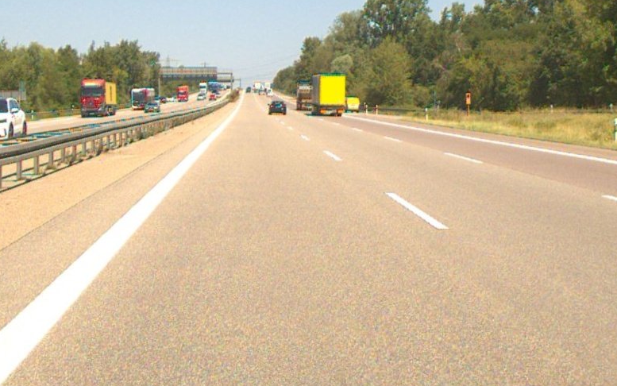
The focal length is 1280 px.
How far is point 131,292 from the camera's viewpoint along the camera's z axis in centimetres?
1023

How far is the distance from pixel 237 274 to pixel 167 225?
13.9 ft

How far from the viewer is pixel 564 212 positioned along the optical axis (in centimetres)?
1825

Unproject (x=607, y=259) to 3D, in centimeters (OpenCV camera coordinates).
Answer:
(294, 61, 1273)

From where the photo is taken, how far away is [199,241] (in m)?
14.0

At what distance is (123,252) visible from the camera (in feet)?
42.4

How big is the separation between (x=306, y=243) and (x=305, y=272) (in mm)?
2315

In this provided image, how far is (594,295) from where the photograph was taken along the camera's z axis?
10.4 m

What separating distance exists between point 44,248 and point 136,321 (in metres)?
4.49

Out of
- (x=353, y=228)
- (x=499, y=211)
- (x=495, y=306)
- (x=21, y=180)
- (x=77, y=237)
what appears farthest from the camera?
(x=21, y=180)

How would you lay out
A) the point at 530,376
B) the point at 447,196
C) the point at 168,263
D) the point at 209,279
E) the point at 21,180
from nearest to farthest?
the point at 530,376, the point at 209,279, the point at 168,263, the point at 447,196, the point at 21,180

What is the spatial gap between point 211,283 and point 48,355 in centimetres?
314

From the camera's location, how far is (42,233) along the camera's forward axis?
47.6ft

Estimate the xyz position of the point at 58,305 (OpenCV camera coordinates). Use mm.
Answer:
(-1910, 815, 9842)

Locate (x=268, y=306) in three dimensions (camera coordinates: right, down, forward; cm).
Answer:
(-29, 80, 956)

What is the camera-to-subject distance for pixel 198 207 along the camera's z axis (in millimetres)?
18308

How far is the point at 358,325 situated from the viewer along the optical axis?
28.8ft

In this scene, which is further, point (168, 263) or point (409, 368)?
point (168, 263)

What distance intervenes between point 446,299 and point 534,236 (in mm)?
5155

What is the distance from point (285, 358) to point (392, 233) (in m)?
7.41

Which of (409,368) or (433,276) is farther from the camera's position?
(433,276)

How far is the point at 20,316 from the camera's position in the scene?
29.5 feet

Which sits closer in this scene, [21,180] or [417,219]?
[417,219]
